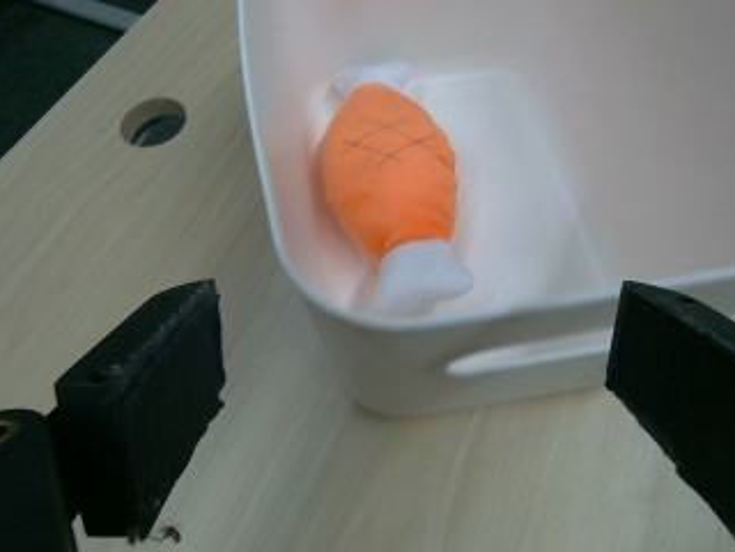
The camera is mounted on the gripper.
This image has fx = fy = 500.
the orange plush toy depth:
0.26 m
